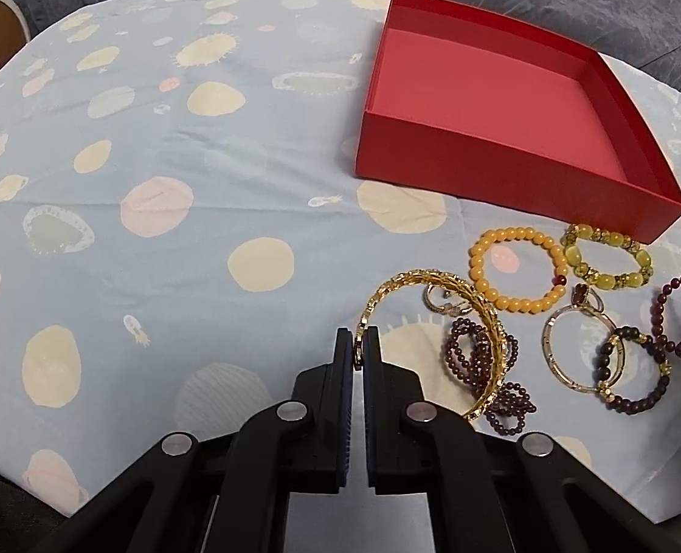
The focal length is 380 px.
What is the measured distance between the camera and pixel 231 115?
248 mm

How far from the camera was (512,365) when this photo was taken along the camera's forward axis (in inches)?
6.84

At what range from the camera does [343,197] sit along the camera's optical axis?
0.217 m

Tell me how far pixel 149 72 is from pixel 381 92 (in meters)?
0.215

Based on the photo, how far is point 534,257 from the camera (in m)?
0.209

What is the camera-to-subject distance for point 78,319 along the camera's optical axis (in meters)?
0.167

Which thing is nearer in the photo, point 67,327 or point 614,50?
point 67,327

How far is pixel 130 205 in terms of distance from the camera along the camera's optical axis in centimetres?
20.5

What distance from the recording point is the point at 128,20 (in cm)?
34.2

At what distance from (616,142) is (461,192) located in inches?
8.17

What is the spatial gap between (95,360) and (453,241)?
20.7 cm

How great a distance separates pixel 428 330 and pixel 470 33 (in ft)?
1.086

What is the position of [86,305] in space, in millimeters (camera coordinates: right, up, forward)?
(-140, -19, 172)

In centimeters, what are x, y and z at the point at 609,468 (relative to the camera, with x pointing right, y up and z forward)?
(14.3, -11.0, 14.5)

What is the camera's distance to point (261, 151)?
23.2 centimetres

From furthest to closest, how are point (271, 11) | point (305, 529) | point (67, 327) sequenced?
1. point (271, 11)
2. point (67, 327)
3. point (305, 529)

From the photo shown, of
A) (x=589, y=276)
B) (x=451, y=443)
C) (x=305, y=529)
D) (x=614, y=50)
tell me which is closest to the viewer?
(x=451, y=443)

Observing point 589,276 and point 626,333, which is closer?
point 626,333

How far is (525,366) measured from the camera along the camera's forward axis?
175 mm

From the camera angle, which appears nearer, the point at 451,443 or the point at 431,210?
the point at 451,443

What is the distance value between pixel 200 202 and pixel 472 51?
0.320 meters

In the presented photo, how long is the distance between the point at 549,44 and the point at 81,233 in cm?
47.6

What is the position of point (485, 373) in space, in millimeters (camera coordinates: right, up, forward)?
(69, -48, 168)
